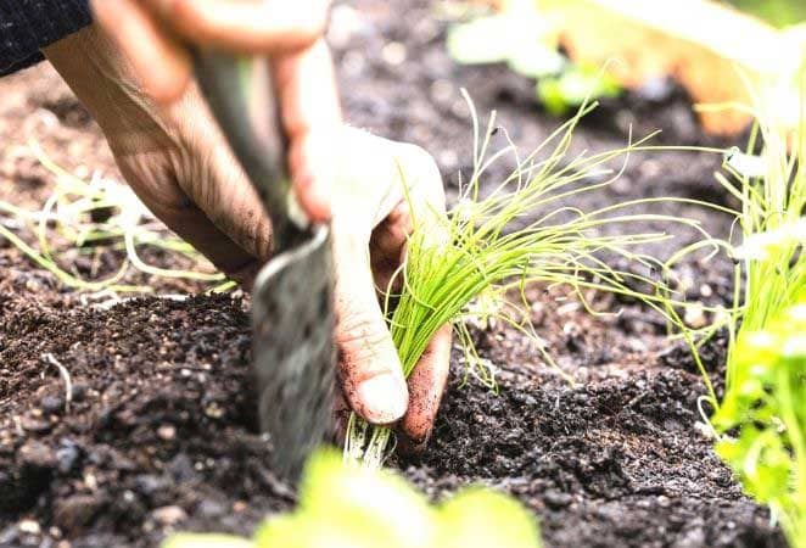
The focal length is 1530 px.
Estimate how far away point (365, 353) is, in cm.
84.8
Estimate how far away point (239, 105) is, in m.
0.674
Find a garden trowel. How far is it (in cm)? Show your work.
Pixel: (285, 273)
Edges: (241, 57), (296, 477)
Apparent size = sqrt((296 - 241)**2 + (477 - 57)**2) = 424 px
True size ~ 19.5 cm
Depth = focal length * true size / apparent size = 1530 * 19.5 / 424 = 70.4 cm
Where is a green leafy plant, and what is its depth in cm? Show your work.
Pixel: (516, 255)
Edges: (345, 445), (644, 149)
Apparent size = sqrt((644 - 345)**2 + (445 - 149)**2) = 421 px
True size ~ 24.5 cm
Depth = focal length * true size / apparent size = 1530 * 24.5 / 421 = 89.0 cm
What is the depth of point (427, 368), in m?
0.900
